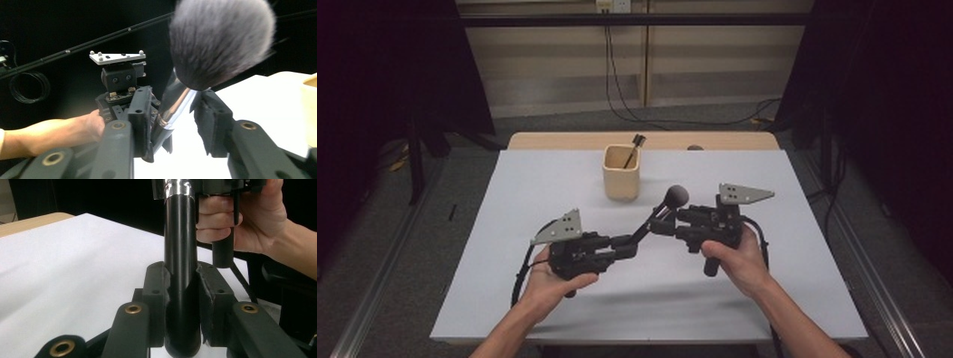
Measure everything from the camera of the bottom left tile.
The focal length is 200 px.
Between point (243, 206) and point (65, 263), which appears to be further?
point (65, 263)

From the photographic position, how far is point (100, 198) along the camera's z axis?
1199 millimetres

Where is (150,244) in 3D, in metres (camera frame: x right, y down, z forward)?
(-0.019, -0.061, 0.501)

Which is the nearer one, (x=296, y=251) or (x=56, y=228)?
(x=296, y=251)

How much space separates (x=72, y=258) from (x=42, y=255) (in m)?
0.052

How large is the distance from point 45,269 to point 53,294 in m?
0.068

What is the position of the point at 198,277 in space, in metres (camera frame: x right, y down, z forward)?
(0.020, 0.004, 0.097)

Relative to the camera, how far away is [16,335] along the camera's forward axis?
0.718 feet

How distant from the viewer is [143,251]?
0.459 meters

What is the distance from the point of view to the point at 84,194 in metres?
1.226

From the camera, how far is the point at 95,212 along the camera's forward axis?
49.83 inches

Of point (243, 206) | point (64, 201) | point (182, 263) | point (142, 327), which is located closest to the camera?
point (142, 327)

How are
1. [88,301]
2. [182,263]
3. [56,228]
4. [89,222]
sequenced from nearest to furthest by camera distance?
[182,263] < [88,301] < [56,228] < [89,222]

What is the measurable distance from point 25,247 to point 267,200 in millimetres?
409

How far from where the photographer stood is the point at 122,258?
415 millimetres

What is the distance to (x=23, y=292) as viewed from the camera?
275 mm

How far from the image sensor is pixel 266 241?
0.276 metres

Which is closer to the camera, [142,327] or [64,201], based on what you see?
[142,327]

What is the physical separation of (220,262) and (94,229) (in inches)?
14.58

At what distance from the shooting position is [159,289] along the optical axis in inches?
3.19

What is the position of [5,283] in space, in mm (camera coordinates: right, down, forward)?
(-220, 22, 285)

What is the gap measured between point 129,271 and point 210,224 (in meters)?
0.198

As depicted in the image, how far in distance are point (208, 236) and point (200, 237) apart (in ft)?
0.037
